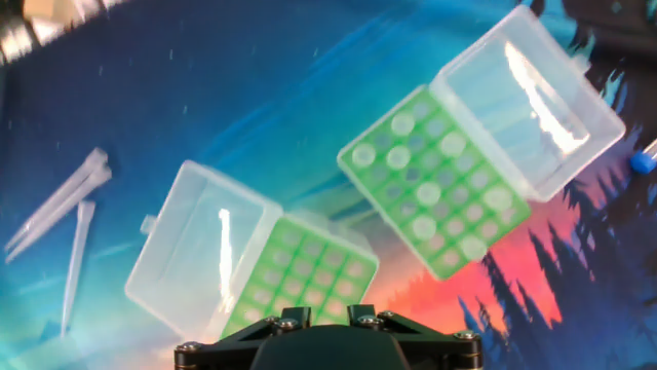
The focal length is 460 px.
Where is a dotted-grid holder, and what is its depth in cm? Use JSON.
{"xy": [414, 163], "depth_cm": 32.9}
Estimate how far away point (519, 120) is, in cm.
45.6
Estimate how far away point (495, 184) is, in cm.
32.7
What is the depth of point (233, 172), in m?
0.470
